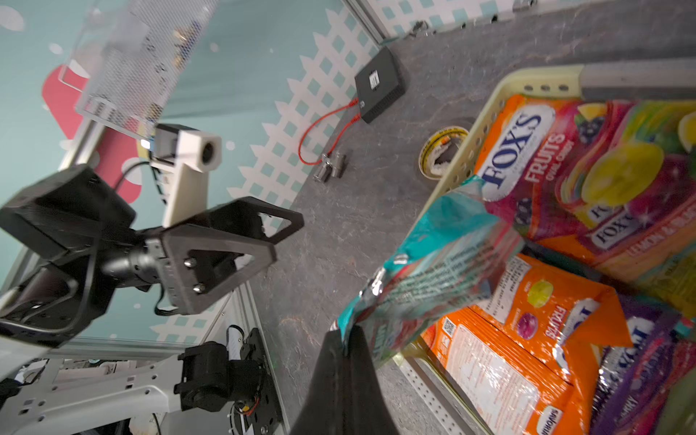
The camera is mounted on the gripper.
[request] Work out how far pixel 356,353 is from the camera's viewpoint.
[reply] The depth is 7.7 centimeters.
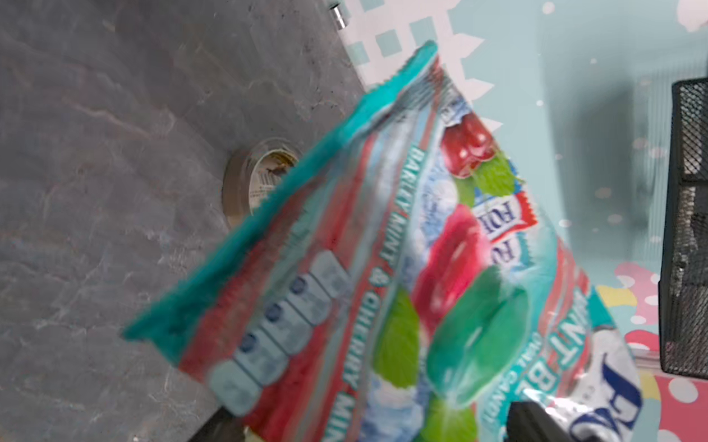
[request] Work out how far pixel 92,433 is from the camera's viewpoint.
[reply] The depth is 23.3 centimeters.
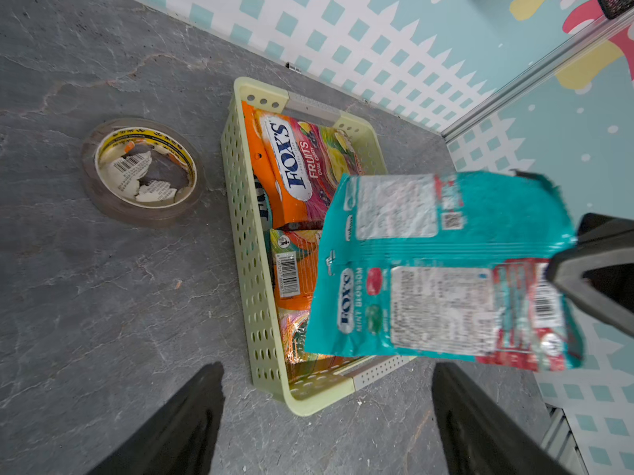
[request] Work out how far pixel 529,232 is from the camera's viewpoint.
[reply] The depth is 15.9 centimeters.
